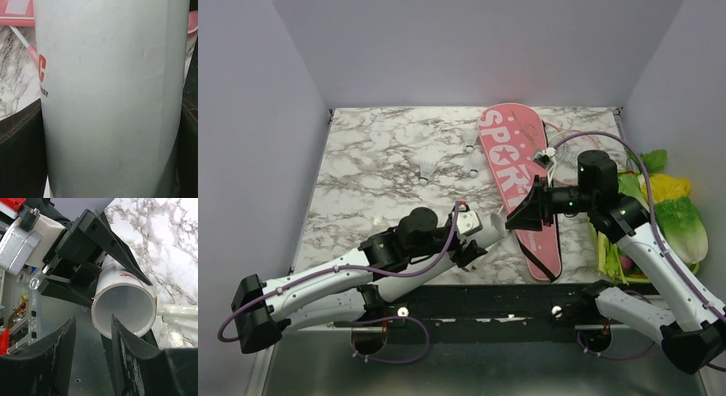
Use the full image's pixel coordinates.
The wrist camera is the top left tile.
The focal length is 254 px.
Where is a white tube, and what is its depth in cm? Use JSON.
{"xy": [111, 78], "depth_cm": 8.4}
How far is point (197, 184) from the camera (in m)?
0.10
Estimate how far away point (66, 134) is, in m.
0.09
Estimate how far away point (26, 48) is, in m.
0.34
